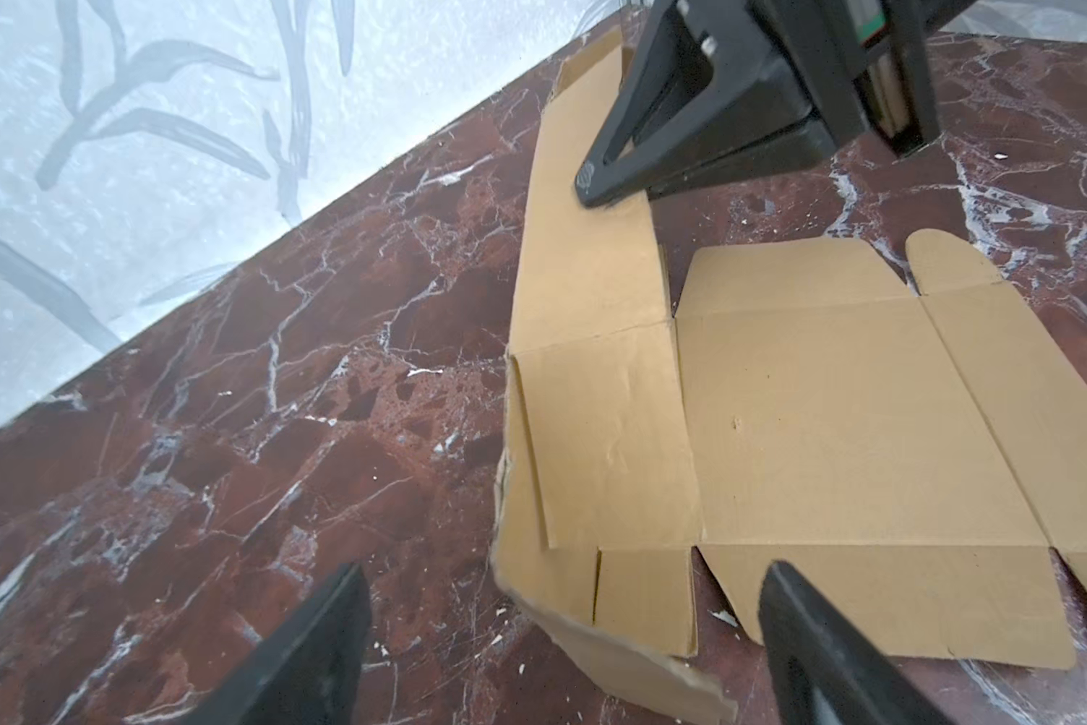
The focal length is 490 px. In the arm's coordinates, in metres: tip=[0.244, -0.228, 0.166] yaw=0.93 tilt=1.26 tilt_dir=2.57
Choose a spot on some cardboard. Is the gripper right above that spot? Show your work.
Cardboard: pixel (850, 427)
Going straight down, the gripper lands at: (641, 722)
Gap right in the picture ≈ 0.128 m
Gap up in the picture ≈ 0.113 m
Picture right, in the arm's axes = (cos(yaw), sin(yaw)) = (cos(0.93), sin(0.93)) = (0.598, 0.802)
Picture up, in the arm's axes = (-sin(yaw), cos(yaw)) = (-0.802, 0.598)
Move = gap right · picture right + gap up · picture up = 0.128 · (0.598, 0.802) + 0.113 · (-0.802, 0.598) = (-0.014, 0.170) m
Target = tip + move = (0.244, -0.228) + (-0.014, 0.170) = (0.230, -0.058) m
Length of the move = √((-0.014)² + 0.170²) = 0.171 m
Lined up (within 0.02 m)? 0.171 ≥ 0.02, so no
